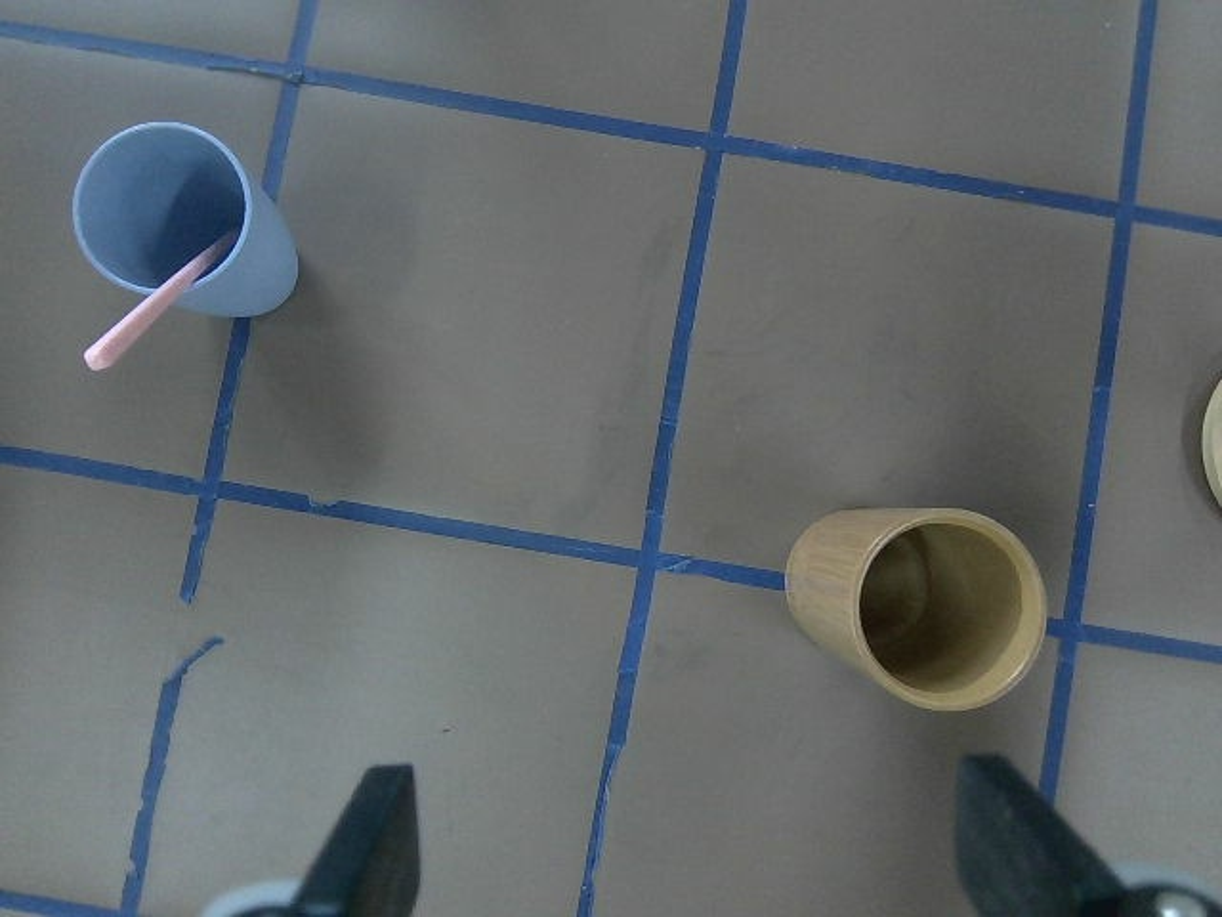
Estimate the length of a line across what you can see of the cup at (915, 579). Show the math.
Real size ≈ 7.9 cm
Opposite edges: (915, 509), (915, 703)
Size in pixels = 703 - 509 = 194 px
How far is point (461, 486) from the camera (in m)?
0.490
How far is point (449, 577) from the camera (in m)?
0.487
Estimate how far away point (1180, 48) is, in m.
0.505
